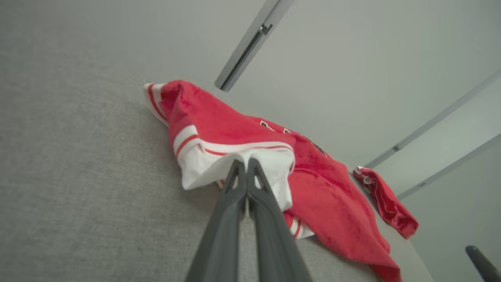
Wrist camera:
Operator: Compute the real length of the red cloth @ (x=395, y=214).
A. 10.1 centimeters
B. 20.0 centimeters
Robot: B
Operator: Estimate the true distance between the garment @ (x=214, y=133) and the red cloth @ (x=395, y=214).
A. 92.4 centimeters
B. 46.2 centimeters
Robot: B
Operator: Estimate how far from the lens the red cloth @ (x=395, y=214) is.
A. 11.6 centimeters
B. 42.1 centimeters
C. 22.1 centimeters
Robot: B
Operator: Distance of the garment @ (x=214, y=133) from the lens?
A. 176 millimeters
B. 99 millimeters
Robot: A
